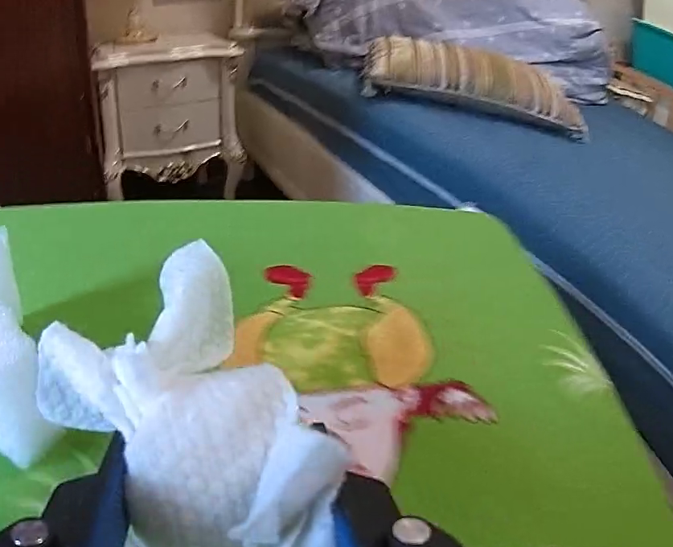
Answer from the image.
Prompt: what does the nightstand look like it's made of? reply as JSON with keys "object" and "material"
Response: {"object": "nightstand", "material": "painted wood"}

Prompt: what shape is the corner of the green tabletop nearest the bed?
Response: It's rounded.

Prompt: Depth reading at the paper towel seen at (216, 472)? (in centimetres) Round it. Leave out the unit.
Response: 9

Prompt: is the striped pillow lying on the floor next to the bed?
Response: No, the striped pillow is on top of the bed.

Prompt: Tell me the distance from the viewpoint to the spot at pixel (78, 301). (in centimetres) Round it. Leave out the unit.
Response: 23

